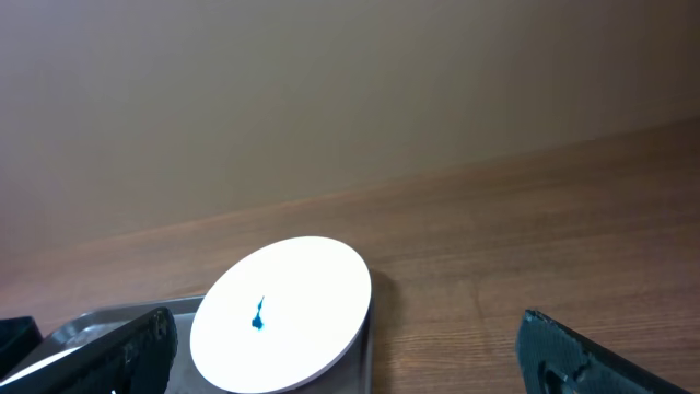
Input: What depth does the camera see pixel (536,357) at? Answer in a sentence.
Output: The distance from the camera to pixel (536,357) is 8.6 cm.
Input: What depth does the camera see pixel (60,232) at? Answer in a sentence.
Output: The distance from the camera to pixel (60,232) is 70.8 cm.
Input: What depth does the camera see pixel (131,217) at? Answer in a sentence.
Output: The distance from the camera to pixel (131,217) is 68.5 cm.
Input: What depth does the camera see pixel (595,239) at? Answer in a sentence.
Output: The distance from the camera to pixel (595,239) is 36.9 cm.
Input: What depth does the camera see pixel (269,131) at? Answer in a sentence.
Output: The distance from the camera to pixel (269,131) is 59.7 cm.
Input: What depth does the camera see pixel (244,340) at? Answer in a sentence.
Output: The distance from the camera to pixel (244,340) is 34.2 cm.
